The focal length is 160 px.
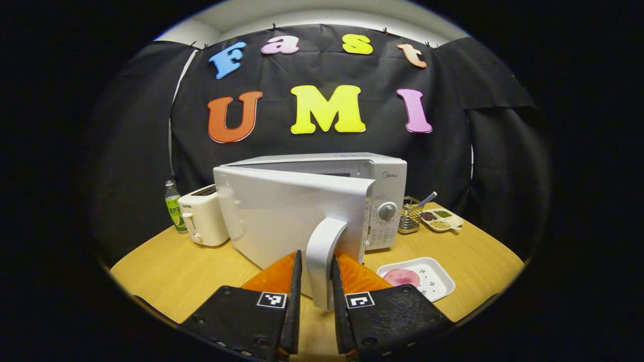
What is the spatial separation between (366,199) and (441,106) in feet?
3.246

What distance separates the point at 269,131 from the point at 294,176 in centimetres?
62.2

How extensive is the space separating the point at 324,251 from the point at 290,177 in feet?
0.276

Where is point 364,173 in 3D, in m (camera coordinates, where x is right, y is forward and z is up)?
(0.088, 0.320, 0.023)

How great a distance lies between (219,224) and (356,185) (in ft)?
1.331

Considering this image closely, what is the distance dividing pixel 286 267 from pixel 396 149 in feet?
2.518

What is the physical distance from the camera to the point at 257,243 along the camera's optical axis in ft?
0.737

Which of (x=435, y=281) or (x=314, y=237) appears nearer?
(x=314, y=237)

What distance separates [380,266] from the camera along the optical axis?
297 mm

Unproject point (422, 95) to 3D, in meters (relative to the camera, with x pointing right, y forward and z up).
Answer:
(0.567, 0.637, 0.556)

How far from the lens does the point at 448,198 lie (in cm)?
73.9

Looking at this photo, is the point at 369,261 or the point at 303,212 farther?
the point at 369,261

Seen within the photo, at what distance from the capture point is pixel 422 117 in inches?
26.28

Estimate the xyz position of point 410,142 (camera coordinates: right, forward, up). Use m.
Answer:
(0.455, 0.699, 0.234)

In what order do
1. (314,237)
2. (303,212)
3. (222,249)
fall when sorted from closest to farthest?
(314,237) < (303,212) < (222,249)

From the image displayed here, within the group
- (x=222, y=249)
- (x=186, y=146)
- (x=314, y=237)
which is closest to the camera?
(x=314, y=237)

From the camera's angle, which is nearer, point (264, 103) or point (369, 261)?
point (369, 261)

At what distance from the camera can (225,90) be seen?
0.598 meters

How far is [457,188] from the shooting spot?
72.0cm

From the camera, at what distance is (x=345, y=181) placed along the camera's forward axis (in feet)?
0.433

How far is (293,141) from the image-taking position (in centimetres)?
69.8

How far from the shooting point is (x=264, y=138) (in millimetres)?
680

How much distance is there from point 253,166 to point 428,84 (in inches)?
40.04
